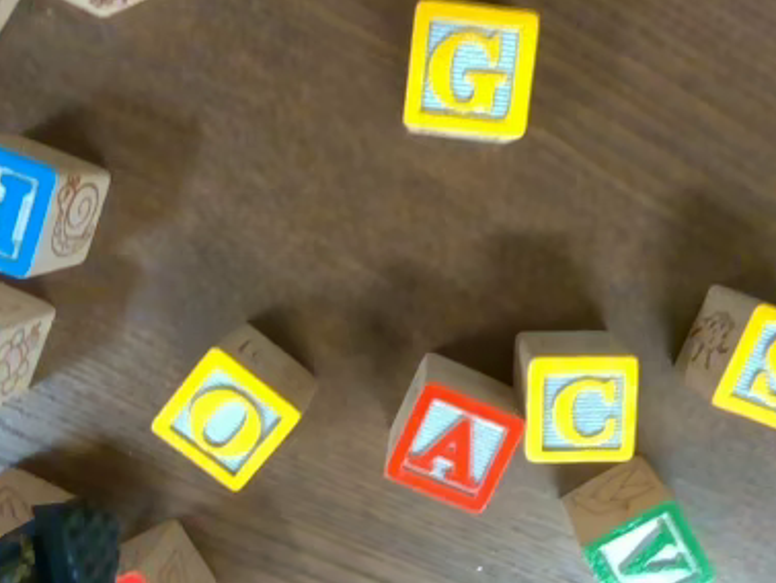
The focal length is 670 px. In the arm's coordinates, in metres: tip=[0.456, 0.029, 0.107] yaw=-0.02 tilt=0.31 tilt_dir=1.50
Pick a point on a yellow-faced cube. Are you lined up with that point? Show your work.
Yellow-faced cube: pixel (475, 40)
Going straight down, the gripper lands at: (438, 372)
Gap right in the picture ~ 0.008 m
Gap up in the picture ~ 0.085 m
Picture right, in the arm's axes = (cos(yaw), sin(yaw)) = (cos(-0.02), sin(-0.02)) = (1.000, -0.020)
Picture up, in the arm's axes = (-sin(yaw), cos(yaw)) = (0.020, 1.000)
Move = gap right * picture right + gap up * picture up = 0.008 * (1.000, -0.020) + 0.085 * (0.020, 1.000) = (0.010, 0.085) m
Target = tip + move = (0.456, 0.029) + (0.010, 0.085) = (0.466, 0.114) m
Distance to move = sqrt(0.010**2 + 0.085**2) = 0.086 m
Lined up (within 0.02 m)? 0.086 >= 0.02, so no
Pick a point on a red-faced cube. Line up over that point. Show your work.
Red-faced cube: pixel (456, 430)
Going straight down, the gripper lands at: (438, 372)
Gap right in the picture ~ 0.005 m
Gap up in the picture ~ -0.015 m
Picture right, in the arm's axes = (cos(yaw), sin(yaw)) = (cos(-0.02), sin(-0.02)) = (1.000, -0.020)
Picture up, in the arm's axes = (-sin(yaw), cos(yaw)) = (0.020, 1.000)
Move = gap right * picture right + gap up * picture up = 0.005 * (1.000, -0.020) + (-0.015) * (0.020, 1.000) = (0.005, -0.015) m
Target = tip + move = (0.456, 0.029) + (0.005, -0.015) = (0.461, 0.014) m
Distance to move = sqrt(0.005**2 + (-0.015)**2) = 0.016 m
Already lined up (within 0.02 m)? 0.016 < 0.02, so yes
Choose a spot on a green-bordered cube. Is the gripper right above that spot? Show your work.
Green-bordered cube: pixel (635, 534)
Going straight down, the gripper lands at: (438, 372)
Gap right in the picture ~ 0.056 m
Gap up in the picture ~ -0.046 m
Picture right, in the arm's axes = (cos(yaw), sin(yaw)) = (cos(-0.02), sin(-0.02)) = (1.000, -0.020)
Picture up, in the arm's axes = (-sin(yaw), cos(yaw)) = (0.020, 1.000)
Move = gap right * picture right + gap up * picture up = 0.056 * (1.000, -0.020) + (-0.046) * (0.020, 1.000) = (0.055, -0.047) m
Target = tip + move = (0.456, 0.029) + (0.055, -0.047) = (0.511, -0.018) m
Distance to move = sqrt(0.055**2 + (-0.047)**2) = 0.072 m
Lined up (within 0.02 m)? 0.072 >= 0.02, so no
